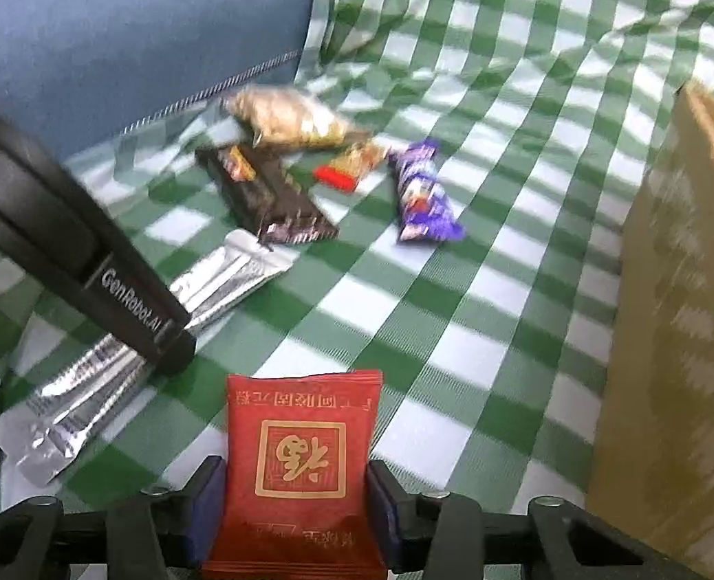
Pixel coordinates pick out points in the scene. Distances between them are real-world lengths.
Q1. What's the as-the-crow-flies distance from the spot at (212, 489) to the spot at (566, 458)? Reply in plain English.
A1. Going straight from the spot at (212, 489) to the spot at (566, 458) covers 16.3 centimeters.

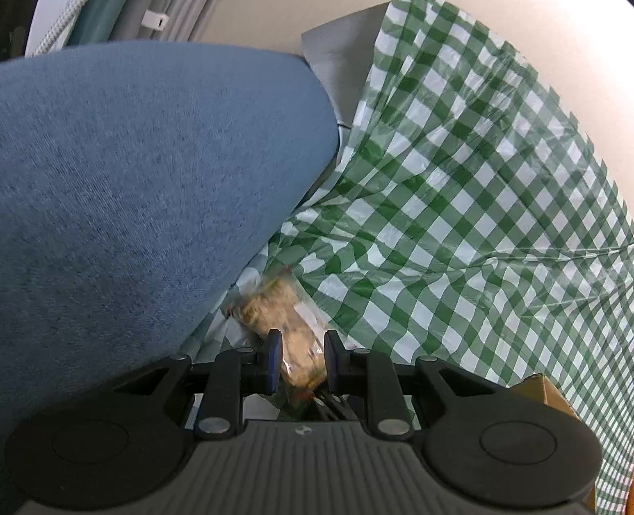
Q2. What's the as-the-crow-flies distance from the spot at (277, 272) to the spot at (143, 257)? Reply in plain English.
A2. Going straight from the spot at (277, 272) to the spot at (143, 257) covers 21.2 centimeters.

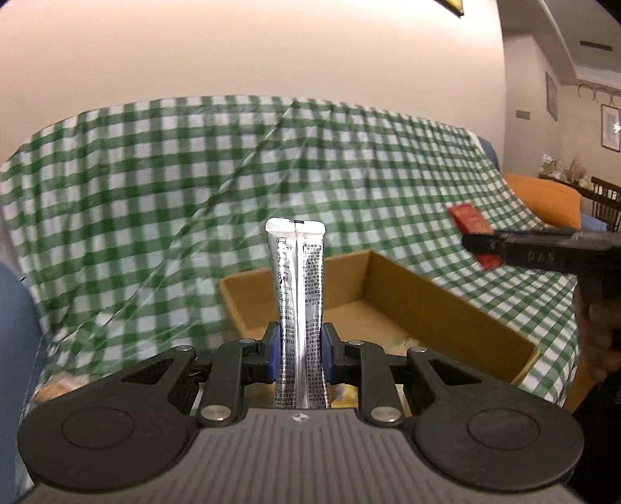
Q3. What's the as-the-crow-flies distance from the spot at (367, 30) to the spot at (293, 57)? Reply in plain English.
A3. Going straight from the spot at (367, 30) to the spot at (293, 57) covers 37.7 centimeters.

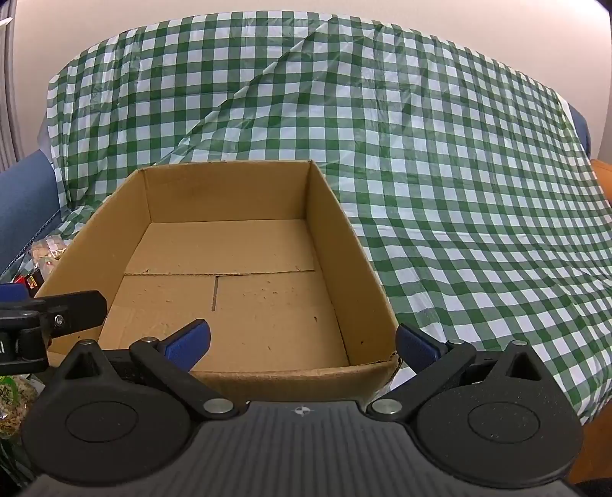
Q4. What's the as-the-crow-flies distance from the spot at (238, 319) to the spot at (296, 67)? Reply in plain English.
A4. Going straight from the spot at (238, 319) to the spot at (296, 67) covers 55.2 centimeters.

